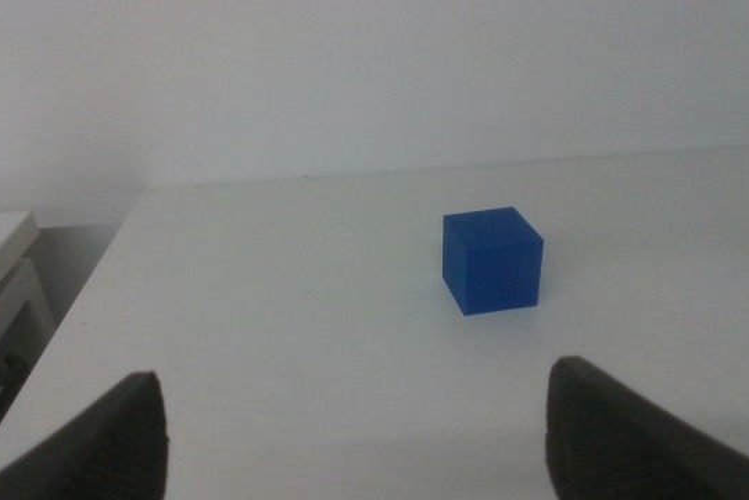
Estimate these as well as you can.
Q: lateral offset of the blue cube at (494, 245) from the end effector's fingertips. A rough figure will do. Looks like 4 inches right.
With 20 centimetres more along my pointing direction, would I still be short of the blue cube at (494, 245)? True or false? True
